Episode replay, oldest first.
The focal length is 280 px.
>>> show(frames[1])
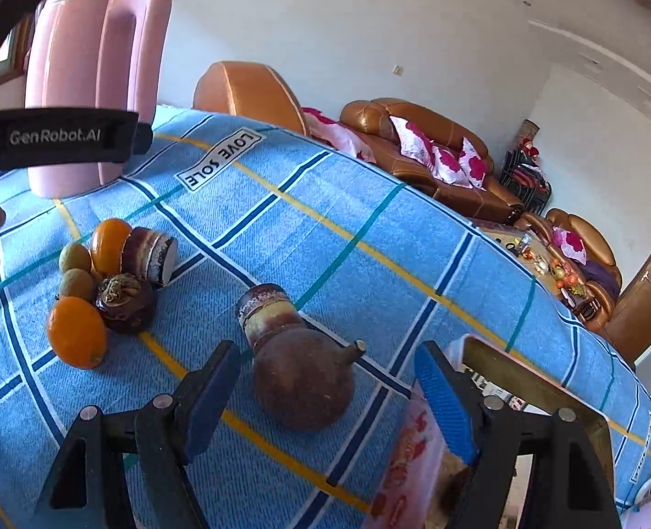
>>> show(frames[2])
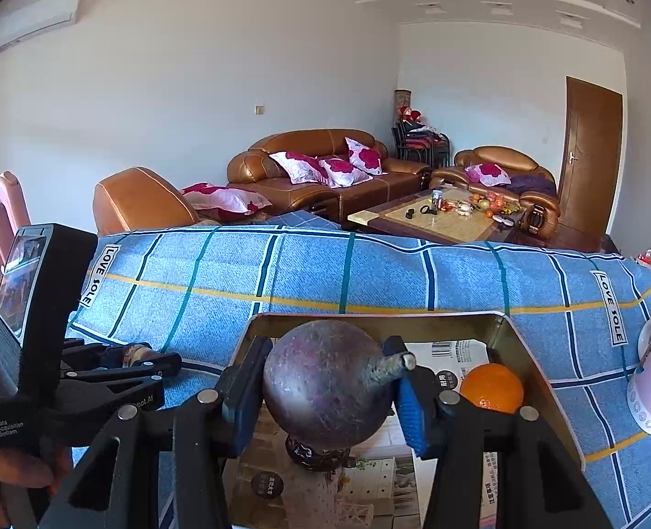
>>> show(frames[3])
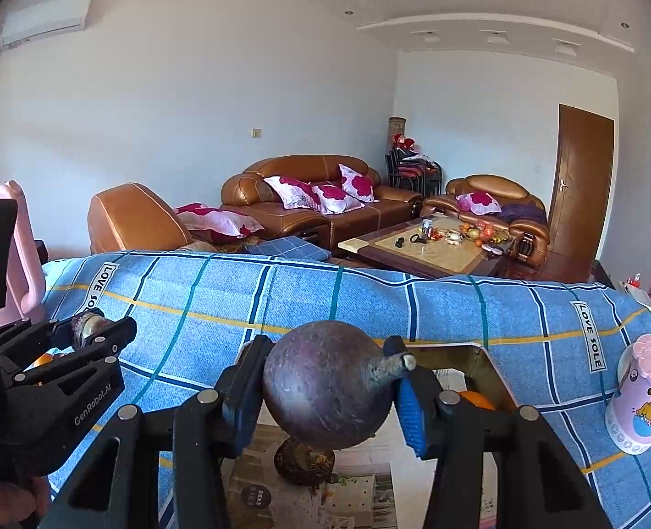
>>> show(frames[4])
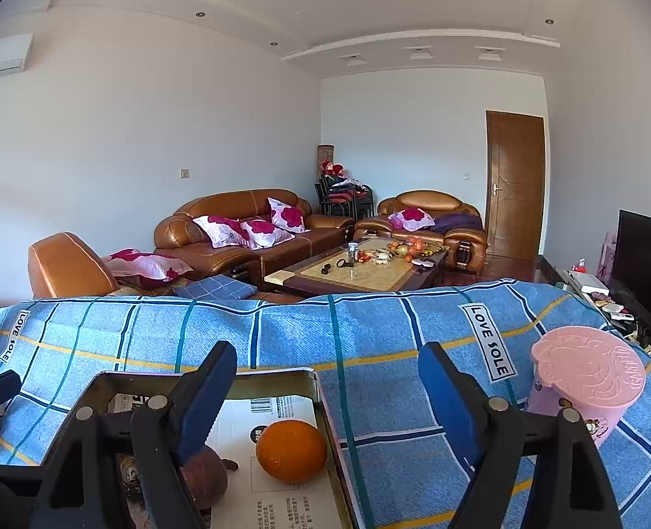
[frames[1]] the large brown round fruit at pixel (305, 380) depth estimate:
110 millimeters.
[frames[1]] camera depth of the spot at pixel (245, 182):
239 millimeters.
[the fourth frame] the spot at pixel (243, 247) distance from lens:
2150 millimeters.
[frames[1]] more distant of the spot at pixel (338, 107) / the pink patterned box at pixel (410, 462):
The spot at pixel (338, 107).
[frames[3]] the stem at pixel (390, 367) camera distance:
89 millimeters.
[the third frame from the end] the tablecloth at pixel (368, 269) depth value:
259 millimeters.
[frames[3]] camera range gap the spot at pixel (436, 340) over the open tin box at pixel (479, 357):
42 millimeters.
